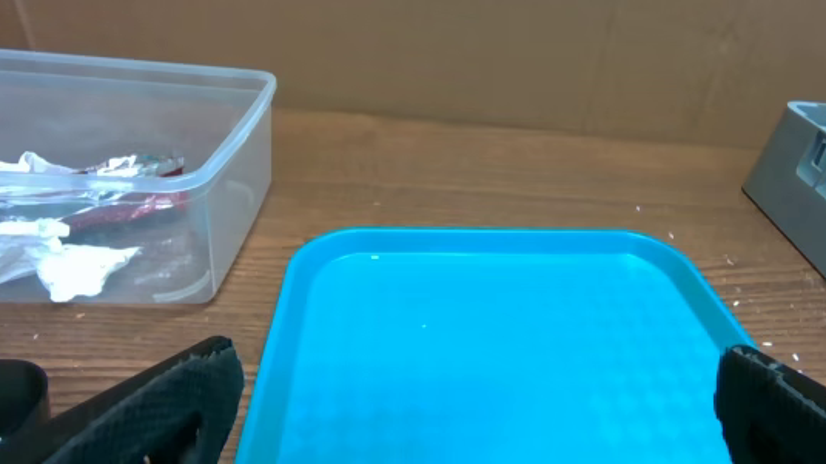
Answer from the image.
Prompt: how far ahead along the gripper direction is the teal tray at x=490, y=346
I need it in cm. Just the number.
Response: 16.8

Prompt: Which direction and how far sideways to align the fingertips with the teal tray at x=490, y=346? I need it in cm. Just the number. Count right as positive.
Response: +0.6

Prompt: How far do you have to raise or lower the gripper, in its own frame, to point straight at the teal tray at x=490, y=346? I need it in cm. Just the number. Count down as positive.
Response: +15.5

